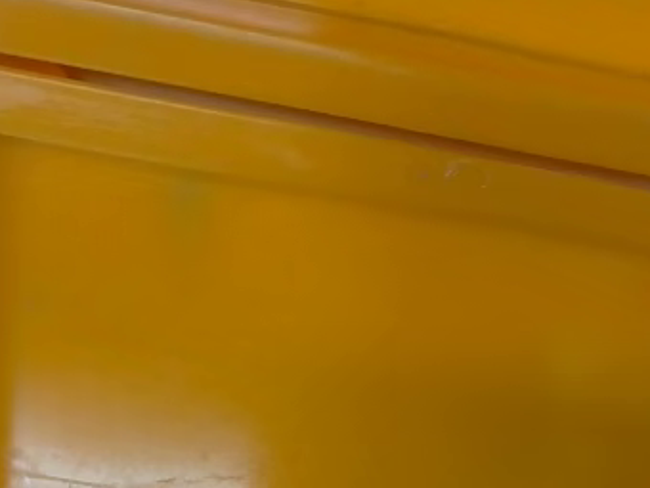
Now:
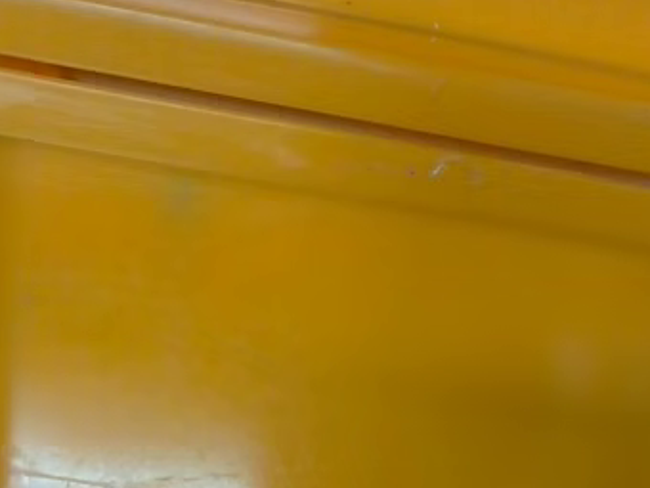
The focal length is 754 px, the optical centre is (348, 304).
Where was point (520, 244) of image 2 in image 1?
[527, 247]
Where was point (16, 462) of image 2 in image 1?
[17, 463]
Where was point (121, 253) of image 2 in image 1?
[125, 254]
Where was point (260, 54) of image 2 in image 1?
[270, 55]
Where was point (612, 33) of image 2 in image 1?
[621, 36]
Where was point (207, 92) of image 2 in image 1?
[215, 94]
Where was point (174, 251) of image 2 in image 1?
[179, 252]
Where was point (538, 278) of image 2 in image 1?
[544, 281]
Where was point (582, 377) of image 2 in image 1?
[587, 381]
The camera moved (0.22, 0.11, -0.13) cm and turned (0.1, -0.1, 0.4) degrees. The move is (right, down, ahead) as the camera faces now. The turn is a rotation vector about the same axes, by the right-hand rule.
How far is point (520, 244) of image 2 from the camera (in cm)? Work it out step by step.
Same point in image 1: (527, 247)
Lens distortion: small
With the camera's turn undone = (527, 247) rotated by (-0.1, 0.1, -0.4) degrees = (528, 247)
Disparity in x = 528 − 520 = 8 px, too small to triangulate
Depth ≈ 24.5 cm
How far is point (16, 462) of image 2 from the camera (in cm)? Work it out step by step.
Same point in image 1: (17, 463)
Lens distortion: small
With the camera's turn undone = (17, 463) rotated by (-0.1, 0.1, -0.4) degrees = (20, 467)
Disparity in y = 467 − 462 = 5 px, too small to triangulate
Depth ≈ 27.5 cm
